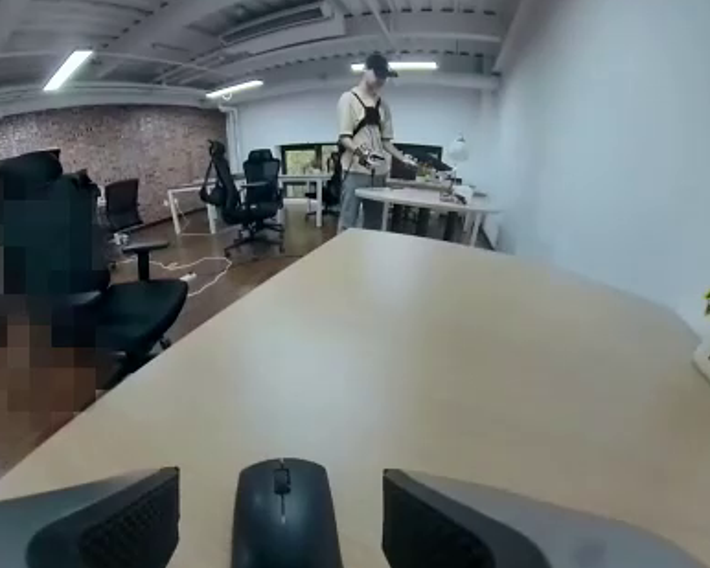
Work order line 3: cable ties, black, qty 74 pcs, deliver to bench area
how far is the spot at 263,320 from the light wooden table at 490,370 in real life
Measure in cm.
27.4
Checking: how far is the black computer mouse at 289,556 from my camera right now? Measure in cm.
9.0
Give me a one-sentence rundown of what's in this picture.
A gripper is over a computer mouse on a pale desk in an office, with black chairs and a person in a cap standing at another table in the background.
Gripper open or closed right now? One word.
Open
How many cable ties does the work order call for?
The work order calls for 74 pcs of cable ties.
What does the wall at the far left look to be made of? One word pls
Brick
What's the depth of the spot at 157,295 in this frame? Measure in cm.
103.4
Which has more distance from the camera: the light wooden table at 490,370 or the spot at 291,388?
light wooden table at 490,370
